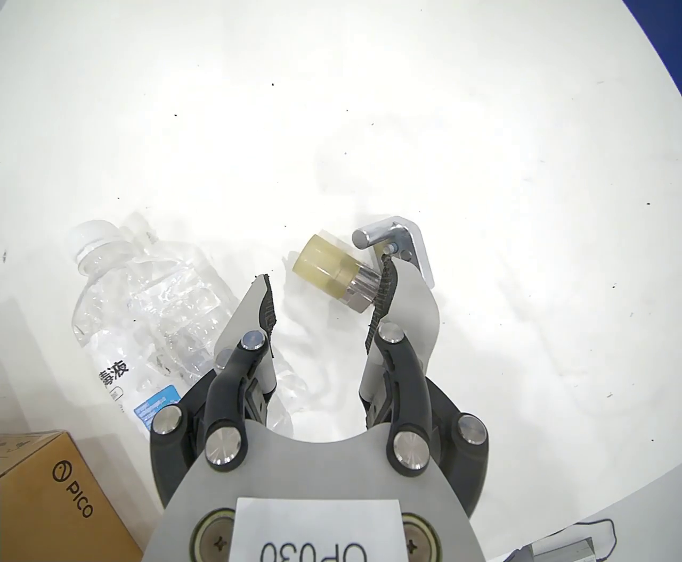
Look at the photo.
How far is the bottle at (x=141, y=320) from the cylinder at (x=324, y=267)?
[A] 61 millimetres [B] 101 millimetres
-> B
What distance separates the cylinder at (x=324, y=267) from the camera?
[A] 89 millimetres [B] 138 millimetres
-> B
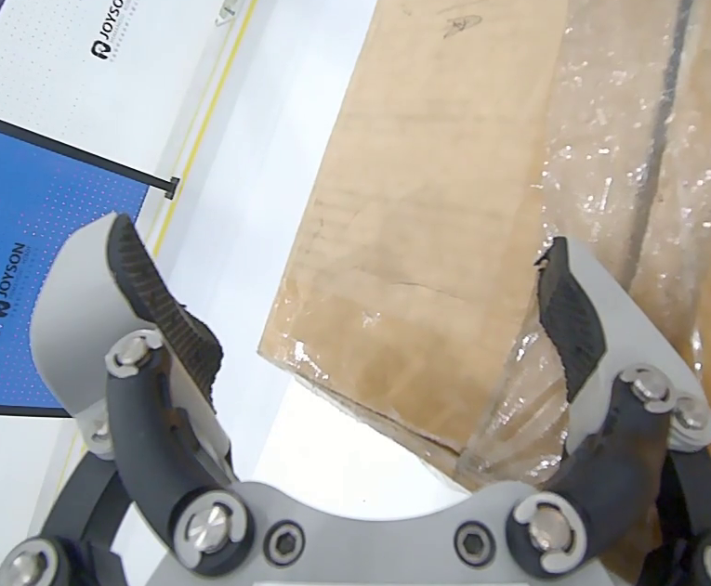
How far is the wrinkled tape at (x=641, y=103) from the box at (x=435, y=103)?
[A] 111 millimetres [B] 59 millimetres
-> B
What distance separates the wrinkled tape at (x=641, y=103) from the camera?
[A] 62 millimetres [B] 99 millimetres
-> B
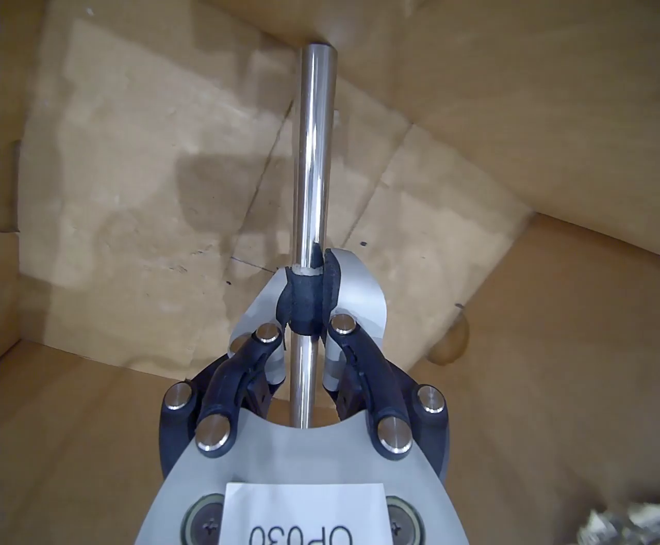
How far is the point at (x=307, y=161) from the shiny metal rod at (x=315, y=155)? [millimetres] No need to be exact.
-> 5 millimetres
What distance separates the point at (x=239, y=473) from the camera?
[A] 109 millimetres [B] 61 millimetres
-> B
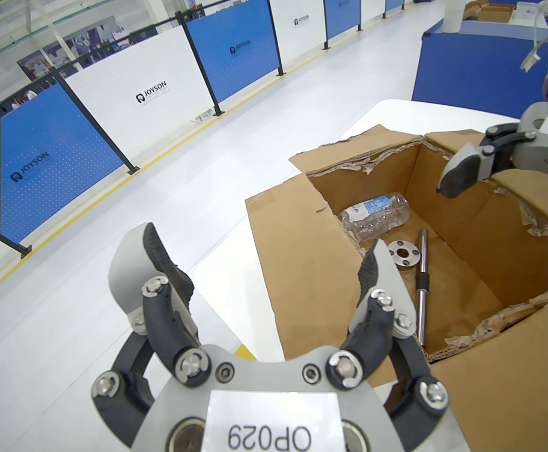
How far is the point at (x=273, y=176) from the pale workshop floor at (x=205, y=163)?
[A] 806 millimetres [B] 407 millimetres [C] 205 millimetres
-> A
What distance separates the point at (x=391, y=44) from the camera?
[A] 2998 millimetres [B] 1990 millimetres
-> A
